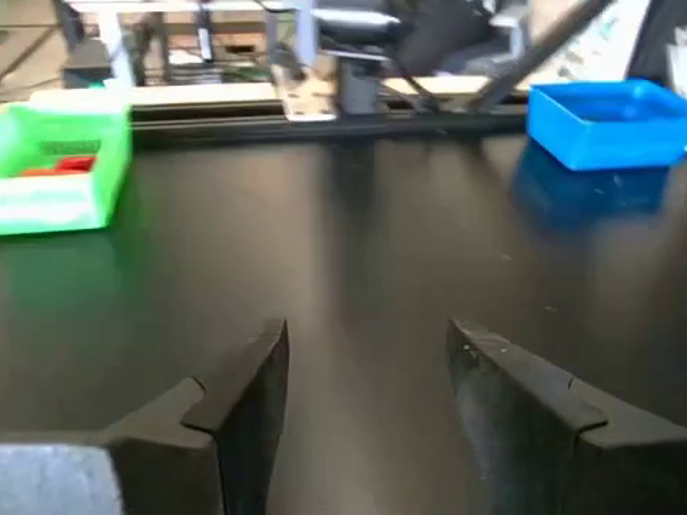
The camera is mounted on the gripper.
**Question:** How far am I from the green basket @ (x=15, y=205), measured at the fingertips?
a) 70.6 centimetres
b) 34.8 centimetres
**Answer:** b

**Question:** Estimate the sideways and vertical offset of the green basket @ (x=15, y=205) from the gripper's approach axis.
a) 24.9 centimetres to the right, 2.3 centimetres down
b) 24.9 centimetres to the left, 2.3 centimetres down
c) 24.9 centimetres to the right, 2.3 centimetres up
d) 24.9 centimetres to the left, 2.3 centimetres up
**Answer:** b

